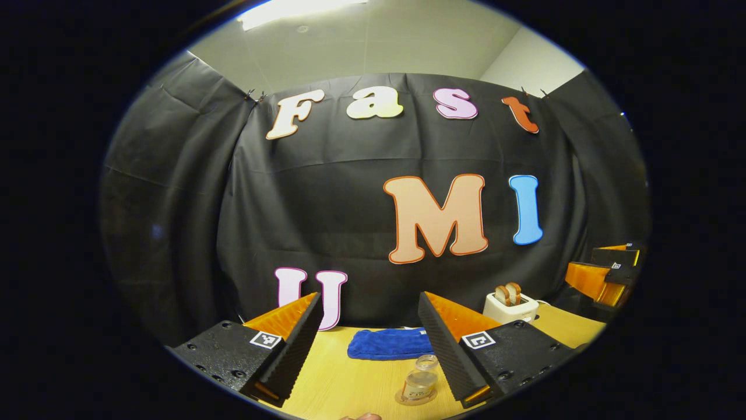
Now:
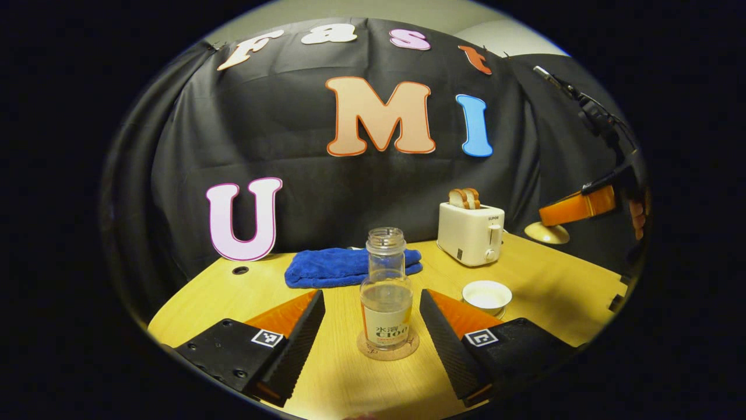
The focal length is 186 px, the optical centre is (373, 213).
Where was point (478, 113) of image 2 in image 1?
[530, 194]
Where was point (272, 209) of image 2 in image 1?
[338, 297]
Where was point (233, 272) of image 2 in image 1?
hidden
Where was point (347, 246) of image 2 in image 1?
[400, 325]
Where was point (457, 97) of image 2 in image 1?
[510, 180]
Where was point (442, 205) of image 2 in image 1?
[488, 297]
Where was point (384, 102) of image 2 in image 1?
[441, 206]
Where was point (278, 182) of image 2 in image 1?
[344, 276]
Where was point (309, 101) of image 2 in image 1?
[368, 201]
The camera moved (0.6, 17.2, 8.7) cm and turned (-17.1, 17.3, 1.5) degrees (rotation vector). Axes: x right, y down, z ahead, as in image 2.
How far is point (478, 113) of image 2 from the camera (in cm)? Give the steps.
In image 1: (530, 194)
Lens distortion: too large to triangulate
Estimated depth ≈ 51.3 cm
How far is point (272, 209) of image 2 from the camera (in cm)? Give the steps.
In image 1: (338, 297)
Lens distortion: too large to triangulate
Estimated depth ≈ 48.7 cm
